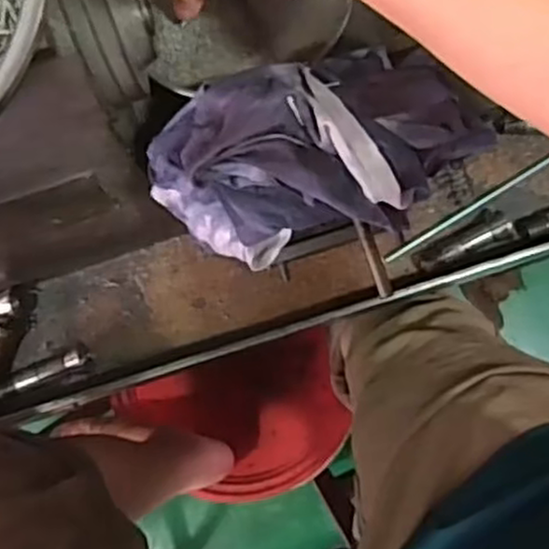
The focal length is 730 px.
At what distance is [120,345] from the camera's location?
60.6cm

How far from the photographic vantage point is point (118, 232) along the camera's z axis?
21.70 inches

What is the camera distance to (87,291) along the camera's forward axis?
61.0 cm

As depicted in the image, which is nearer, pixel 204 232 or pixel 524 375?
pixel 204 232

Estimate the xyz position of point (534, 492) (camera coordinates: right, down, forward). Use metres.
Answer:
(0.132, 0.110, 0.376)

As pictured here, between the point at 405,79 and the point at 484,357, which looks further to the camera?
the point at 484,357

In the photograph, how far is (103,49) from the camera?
348 millimetres

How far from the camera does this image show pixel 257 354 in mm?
929

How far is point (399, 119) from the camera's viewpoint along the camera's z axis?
36.2 cm

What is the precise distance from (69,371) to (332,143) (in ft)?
1.105

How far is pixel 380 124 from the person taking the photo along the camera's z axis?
1.195ft

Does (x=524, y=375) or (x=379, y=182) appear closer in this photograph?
(x=379, y=182)

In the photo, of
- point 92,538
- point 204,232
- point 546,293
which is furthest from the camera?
point 546,293

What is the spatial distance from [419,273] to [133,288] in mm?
235

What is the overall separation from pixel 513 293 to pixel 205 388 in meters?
0.602

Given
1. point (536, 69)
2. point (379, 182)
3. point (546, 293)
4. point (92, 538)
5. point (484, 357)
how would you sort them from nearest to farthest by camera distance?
point (536, 69) < point (379, 182) < point (92, 538) < point (484, 357) < point (546, 293)

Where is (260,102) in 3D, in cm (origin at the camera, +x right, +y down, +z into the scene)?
(-0.7, -8.5, 35.3)

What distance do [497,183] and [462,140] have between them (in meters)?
0.246

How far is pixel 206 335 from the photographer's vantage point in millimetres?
600

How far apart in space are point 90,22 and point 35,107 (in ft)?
0.167

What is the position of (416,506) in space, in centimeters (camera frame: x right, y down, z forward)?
(9.1, 14.7, 47.5)

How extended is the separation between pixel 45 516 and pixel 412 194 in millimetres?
320

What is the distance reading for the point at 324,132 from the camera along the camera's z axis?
1.153 ft
